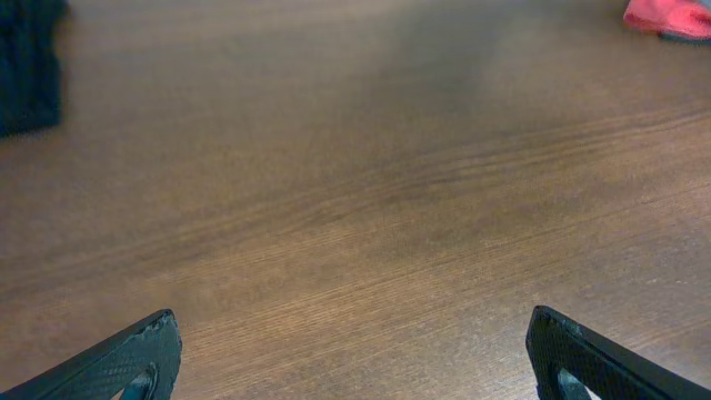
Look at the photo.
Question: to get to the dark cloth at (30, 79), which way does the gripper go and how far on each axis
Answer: Left by 313 mm, up by 26 mm, forward by 287 mm.

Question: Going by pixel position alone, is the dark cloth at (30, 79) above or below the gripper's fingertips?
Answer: Above.

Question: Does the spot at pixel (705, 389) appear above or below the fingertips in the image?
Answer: Below.

